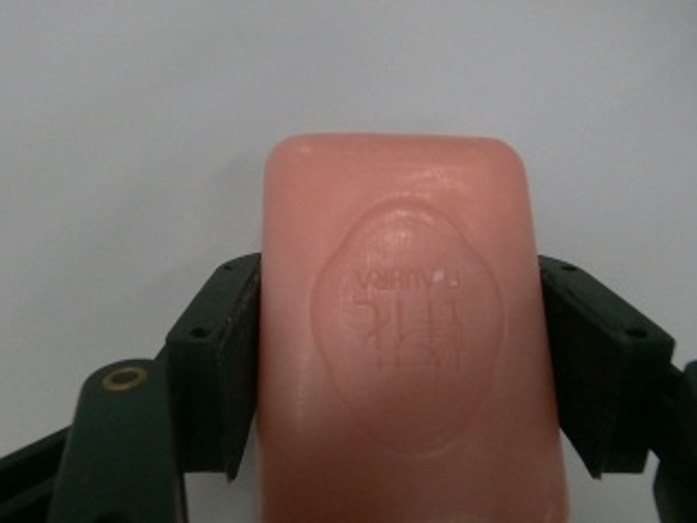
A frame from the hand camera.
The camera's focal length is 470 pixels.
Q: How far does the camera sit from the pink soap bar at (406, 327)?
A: The picture puts the pink soap bar at (406, 327) at a depth of 7.8 cm.
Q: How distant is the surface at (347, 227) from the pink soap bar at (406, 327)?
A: Going straight from the pink soap bar at (406, 327) to the surface at (347, 227) covers 2.0 cm.
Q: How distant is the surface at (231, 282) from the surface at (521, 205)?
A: A string stretched from the surface at (521, 205) to the surface at (231, 282) would measure 5.4 cm.
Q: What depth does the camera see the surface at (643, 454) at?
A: From the viewpoint of this photo, the surface at (643, 454) is 7.3 cm away.
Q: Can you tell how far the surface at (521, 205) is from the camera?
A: The surface at (521, 205) lies at roughly 8.7 cm from the camera.
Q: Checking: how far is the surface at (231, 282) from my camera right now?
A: Relative to the camera, the surface at (231, 282) sits at a depth of 8.3 cm.
